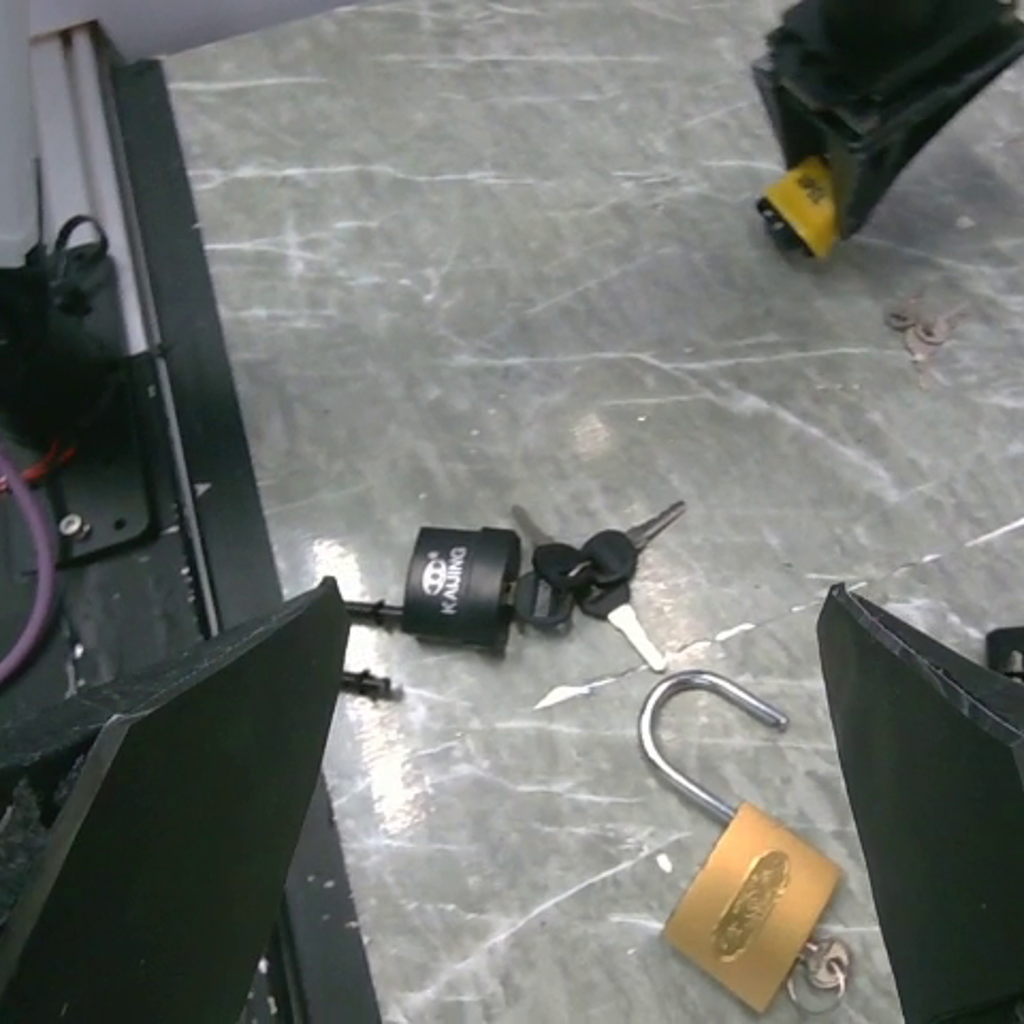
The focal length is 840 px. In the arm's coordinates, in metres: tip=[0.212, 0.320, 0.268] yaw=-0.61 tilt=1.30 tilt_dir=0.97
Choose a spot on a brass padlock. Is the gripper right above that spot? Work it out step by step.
Brass padlock: at (747, 916)
Where the gripper would land: (620, 776)
Offset right in the image ≈ 0.053 m
Offset up in the image ≈ -0.057 m
Image right, in the arm's axes = (cos(yaw), sin(yaw)) = (cos(-0.61), sin(-0.61)) = (0.820, -0.573)
Image up, in the arm's axes = (-sin(yaw), cos(yaw)) = (0.573, 0.820)
Move = offset right × image right + offset up × image up = 0.053 × (0.820, -0.573) + (-0.057) × (0.573, 0.820) = (0.011, -0.077) m
New position = tip + move = (0.212, 0.320) + (0.011, -0.077) = (0.223, 0.243) m
Distance to move = √(0.011² + (-0.077)²) = 0.078 m
Lined up (within 0.02 m)? 0.078 ≥ 0.02, so no
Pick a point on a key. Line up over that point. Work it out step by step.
Key: at (600, 602)
Where the gripper would land: (620, 776)
Offset right in the image ≈ -0.009 m
Offset up in the image ≈ 0.081 m
Image right, in the arm's axes = (cos(yaw), sin(yaw)) = (cos(-0.61), sin(-0.61)) = (0.820, -0.573)
Image up, in the arm's axes = (-sin(yaw), cos(yaw)) = (0.573, 0.820)
Move = offset right × image right + offset up × image up = -0.009 × (0.820, -0.573) + 0.081 × (0.573, 0.820) = (0.039, 0.072) m
New position = tip + move = (0.212, 0.320) + (0.039, 0.072) = (0.251, 0.392) m
Distance to move = √(0.039² + 0.072²) = 0.082 m
Lined up before the move (within 0.02 m)? 0.082 ≥ 0.02, so no
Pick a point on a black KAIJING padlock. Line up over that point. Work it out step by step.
Black KAIJING padlock: at (461, 570)
Where the gripper would land: (620, 776)
Offset right in the image ≈ -0.073 m
Offset up in the image ≈ 0.088 m
Image right, in the arm's axes = (cos(yaw), sin(yaw)) = (cos(-0.61), sin(-0.61)) = (0.820, -0.573)
Image up, in the arm's axes = (-sin(yaw), cos(yaw)) = (0.573, 0.820)
Move = offset right × image right + offset up × image up = -0.073 × (0.820, -0.573) + 0.088 × (0.573, 0.820) = (-0.009, 0.114) m
New position = tip + move = (0.212, 0.320) + (-0.009, 0.114) = (0.203, 0.434) m
Distance to move = √((-0.009)² + 0.114²) = 0.114 m
Lined up before the move (within 0.02 m)? 0.114 ≥ 0.02, so no
